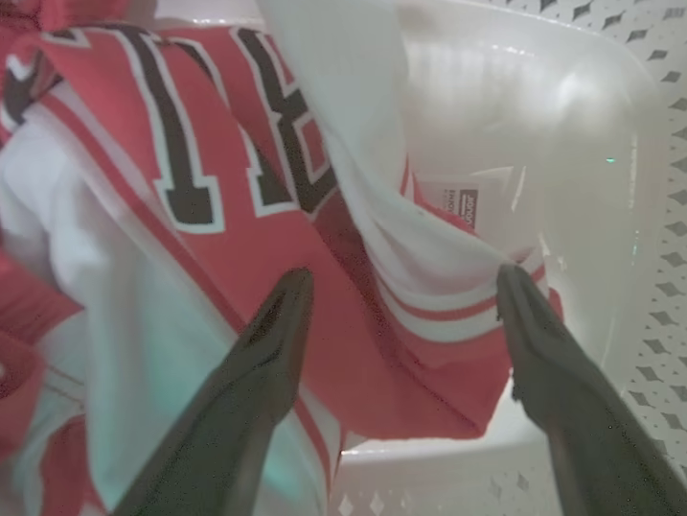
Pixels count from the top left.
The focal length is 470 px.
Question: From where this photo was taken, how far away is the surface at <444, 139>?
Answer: 18.4 cm

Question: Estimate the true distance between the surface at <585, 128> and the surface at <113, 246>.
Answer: 16.5 cm

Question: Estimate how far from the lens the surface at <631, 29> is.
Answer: 11.9 cm

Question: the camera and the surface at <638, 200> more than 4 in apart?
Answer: Yep

